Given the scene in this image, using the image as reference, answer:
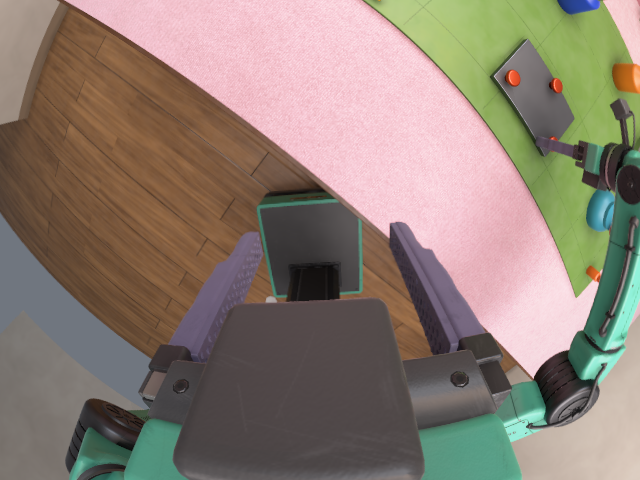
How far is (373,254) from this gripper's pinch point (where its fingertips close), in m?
1.215

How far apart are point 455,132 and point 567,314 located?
68.2 centimetres

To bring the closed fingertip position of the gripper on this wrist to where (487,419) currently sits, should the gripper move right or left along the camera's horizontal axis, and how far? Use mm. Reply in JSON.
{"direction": "right", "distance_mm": 32}

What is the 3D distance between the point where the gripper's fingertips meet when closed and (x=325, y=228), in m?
0.863

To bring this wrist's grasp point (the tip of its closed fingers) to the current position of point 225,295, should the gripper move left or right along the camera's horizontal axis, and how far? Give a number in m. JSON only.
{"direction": "left", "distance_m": 0.043}

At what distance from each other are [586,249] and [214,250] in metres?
1.537

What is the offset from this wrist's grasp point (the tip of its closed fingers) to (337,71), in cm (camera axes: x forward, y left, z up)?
(17.1, -2.2, 24.3)

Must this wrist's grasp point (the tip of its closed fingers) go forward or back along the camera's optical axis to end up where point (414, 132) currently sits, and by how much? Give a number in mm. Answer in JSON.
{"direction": "forward", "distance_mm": 207}

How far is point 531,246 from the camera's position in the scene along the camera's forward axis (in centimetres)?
45.4

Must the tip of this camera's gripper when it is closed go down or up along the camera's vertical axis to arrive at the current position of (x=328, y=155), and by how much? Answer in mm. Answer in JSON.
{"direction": "up", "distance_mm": 127}

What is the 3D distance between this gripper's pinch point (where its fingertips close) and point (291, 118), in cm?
27.5

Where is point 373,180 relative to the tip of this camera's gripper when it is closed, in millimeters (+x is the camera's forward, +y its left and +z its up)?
(243, -81, 93)

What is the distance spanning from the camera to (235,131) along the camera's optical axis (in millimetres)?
1097

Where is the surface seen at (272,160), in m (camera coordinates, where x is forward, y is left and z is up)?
(1.155, 0.211, 0.353)

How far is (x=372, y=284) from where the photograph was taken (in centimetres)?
143.2

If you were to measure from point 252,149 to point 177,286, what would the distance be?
0.960 metres

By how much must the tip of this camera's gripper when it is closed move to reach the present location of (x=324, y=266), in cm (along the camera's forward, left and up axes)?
(91.5, -1.5, -10.7)

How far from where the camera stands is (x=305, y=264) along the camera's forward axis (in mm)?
1095

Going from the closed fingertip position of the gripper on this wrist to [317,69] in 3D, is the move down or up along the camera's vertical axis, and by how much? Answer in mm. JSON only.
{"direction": "up", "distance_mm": 246}

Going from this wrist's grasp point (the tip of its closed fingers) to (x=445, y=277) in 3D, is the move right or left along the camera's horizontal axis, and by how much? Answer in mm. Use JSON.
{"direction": "right", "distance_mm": 49}
